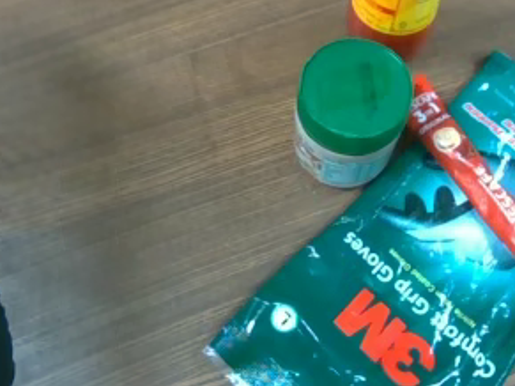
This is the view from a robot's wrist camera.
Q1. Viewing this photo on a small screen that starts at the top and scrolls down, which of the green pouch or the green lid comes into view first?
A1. the green lid

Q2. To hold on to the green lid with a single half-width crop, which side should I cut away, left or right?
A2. left

